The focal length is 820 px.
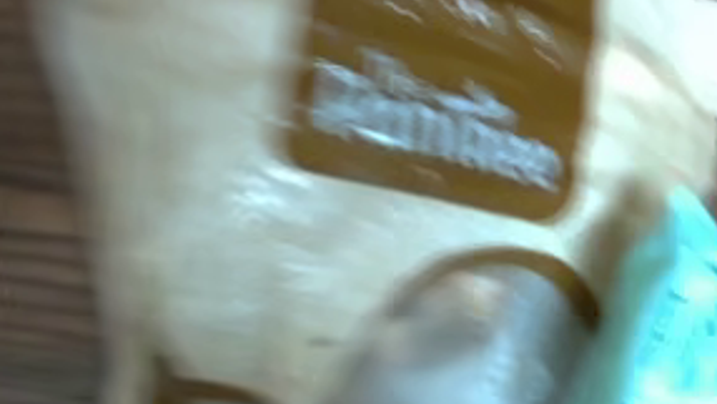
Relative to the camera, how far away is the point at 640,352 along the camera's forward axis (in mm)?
165

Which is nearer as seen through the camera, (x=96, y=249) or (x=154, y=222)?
(x=154, y=222)

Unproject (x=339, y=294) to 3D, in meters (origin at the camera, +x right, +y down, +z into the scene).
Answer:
(-0.003, 0.019, 0.165)

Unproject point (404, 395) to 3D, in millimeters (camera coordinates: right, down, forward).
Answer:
(10, 42, 173)

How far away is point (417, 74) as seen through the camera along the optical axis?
17.1cm

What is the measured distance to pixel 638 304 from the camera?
167mm

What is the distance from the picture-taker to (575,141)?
0.593ft

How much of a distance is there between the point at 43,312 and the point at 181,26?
8.0cm

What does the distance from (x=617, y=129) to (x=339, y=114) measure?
2.62 inches

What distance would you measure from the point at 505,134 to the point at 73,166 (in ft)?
0.314

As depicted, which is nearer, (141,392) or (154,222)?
(154,222)

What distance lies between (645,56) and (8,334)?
16.3 centimetres

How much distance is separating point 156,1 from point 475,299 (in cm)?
8.7

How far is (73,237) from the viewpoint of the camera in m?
0.196

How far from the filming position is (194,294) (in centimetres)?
16.1

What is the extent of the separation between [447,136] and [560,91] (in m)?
0.030

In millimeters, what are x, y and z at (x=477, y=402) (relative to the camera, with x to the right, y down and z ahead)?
(27, 46, 180)

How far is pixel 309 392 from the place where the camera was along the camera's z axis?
16.4 cm

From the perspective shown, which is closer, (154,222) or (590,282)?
(154,222)

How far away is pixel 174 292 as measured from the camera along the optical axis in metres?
0.161

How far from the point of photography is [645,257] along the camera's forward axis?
16.8 centimetres
